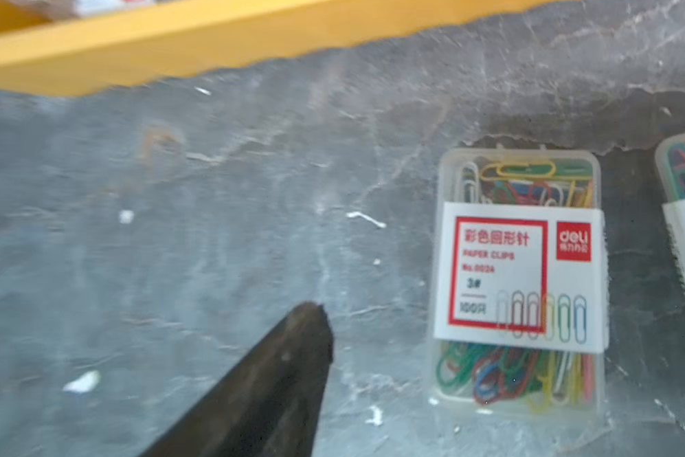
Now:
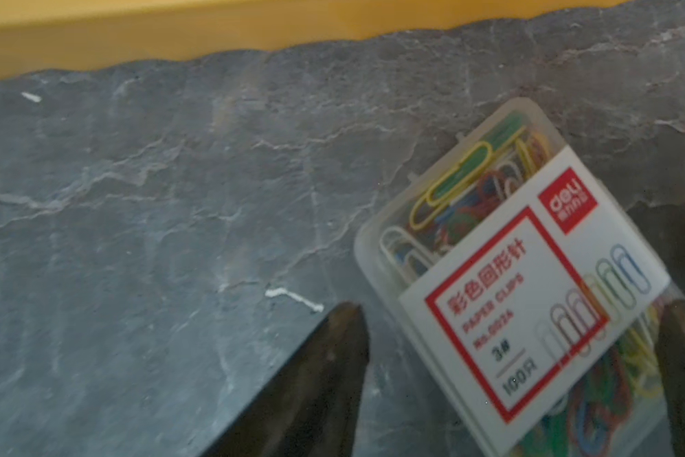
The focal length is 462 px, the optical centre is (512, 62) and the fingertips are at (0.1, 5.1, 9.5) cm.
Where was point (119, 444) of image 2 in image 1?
[260, 311]
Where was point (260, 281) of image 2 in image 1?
[343, 207]
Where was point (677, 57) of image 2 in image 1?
[647, 34]
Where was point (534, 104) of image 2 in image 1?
[532, 77]
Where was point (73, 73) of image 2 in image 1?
[227, 72]
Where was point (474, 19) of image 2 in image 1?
[479, 14]
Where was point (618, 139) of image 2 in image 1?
[598, 100]
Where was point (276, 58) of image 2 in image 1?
[350, 54]
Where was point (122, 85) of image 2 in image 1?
[255, 80]
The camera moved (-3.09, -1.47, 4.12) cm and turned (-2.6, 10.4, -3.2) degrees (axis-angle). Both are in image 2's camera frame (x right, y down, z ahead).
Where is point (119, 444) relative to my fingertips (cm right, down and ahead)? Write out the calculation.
In image 1: (260, 311)
Lens distortion: small
Without the rotation = (260, 311) rotated by (2.6, -10.4, 3.2) degrees = (131, 297)
Shift in y = 297 − 444 = -147 px
Pixels from centre = 297 − 62 = 235 px
Depth = (focal length × move down − pixels from centre × move ahead) ÷ shift = (462 × (-1.47) − 235 × 4.12) ÷ (-147) = (-679.14 − 968.2) ÷ (-147) = -1647.34 ÷ (-147) = 11.2 cm
Right of the camera ≈ -9.5 cm
Down from the camera ≈ 8.7 cm
From the fingertips = (right, down, depth) − fingertips = (-9.5, 8.7, 11.2) − (0.1, 5.1, 9.5) = (-9.6, 3.6, 1.7) cm
Between the fingers? no
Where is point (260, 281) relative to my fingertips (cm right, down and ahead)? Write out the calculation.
In image 1: (343, 207)
Lens distortion: small
Without the rotation = (343, 207) rotated by (2.6, -10.4, 3.2) degrees = (235, 183)
Shift in y = 183 − 281 = -98 px
Pixels from centre = 183 − 62 = 121 px
Depth = (focal length × move down − pixels from centre × move ahead) ÷ shift = (462 × (-1.47) − 121 × 4.12) ÷ (-98) = (-679.14 − 498.52) ÷ (-98) = -1177.66 ÷ (-98) = 12.0 cm
Right of the camera ≈ -6.5 cm
Down from the camera ≈ 5.3 cm
From the fingertips = (right, down, depth) − fingertips = (-6.5, 5.3, 12.0) − (0.1, 5.1, 9.5) = (-6.6, 0.2, 2.5) cm
Between the fingers? no
